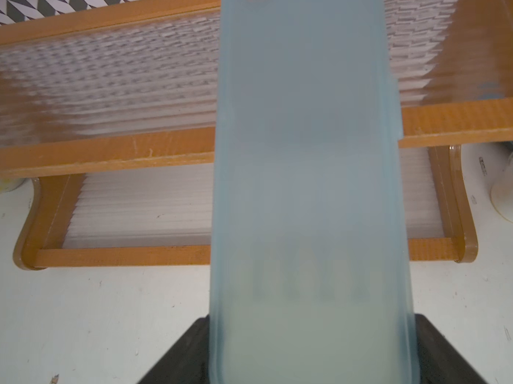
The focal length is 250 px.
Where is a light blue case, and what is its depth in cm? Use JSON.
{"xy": [314, 27], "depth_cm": 11.0}
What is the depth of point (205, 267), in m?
0.28
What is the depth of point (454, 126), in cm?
12.4
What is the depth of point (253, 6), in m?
0.12
